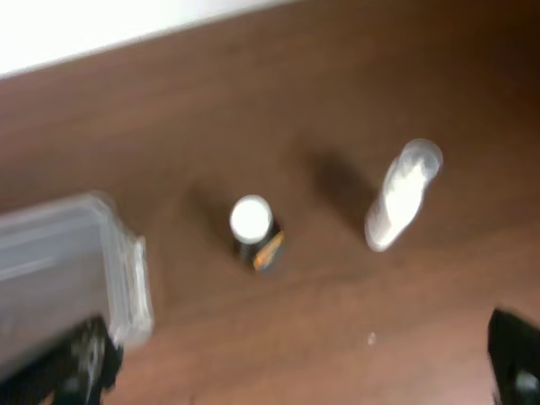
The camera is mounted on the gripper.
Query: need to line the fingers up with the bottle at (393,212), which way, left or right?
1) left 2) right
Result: 2
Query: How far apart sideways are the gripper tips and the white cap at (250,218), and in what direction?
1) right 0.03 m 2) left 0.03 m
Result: 2
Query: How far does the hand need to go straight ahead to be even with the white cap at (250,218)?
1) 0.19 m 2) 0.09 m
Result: 1
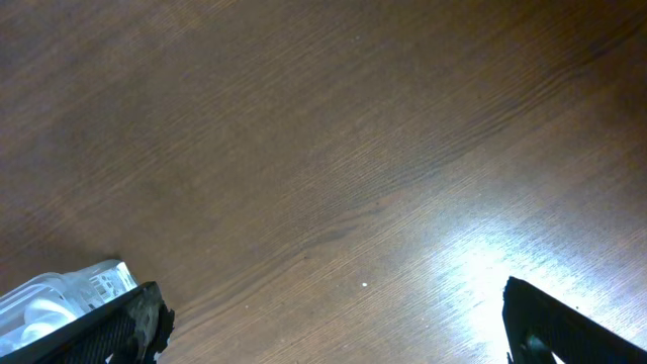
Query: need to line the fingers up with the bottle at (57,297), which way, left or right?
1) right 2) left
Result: 2
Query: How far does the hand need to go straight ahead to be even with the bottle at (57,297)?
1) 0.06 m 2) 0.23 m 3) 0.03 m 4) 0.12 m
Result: 4
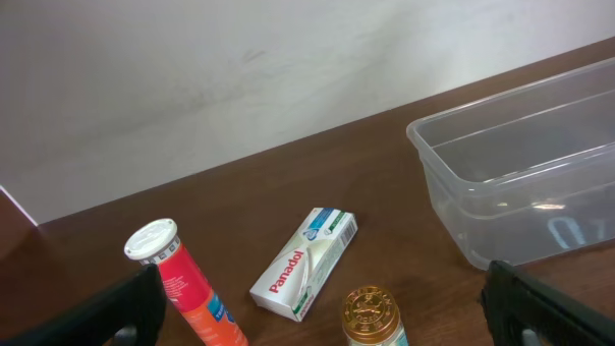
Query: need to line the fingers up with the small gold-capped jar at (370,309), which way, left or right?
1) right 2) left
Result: 1
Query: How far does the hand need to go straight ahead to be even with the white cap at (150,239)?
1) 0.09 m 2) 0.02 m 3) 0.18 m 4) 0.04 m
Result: 1
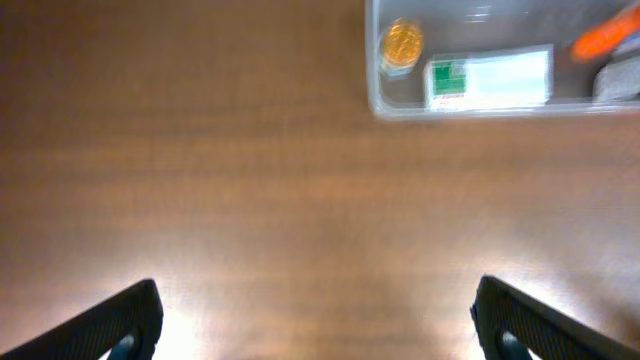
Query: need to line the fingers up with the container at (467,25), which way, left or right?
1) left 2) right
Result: 2
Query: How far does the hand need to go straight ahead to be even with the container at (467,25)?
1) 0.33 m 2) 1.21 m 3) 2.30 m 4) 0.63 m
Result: 1
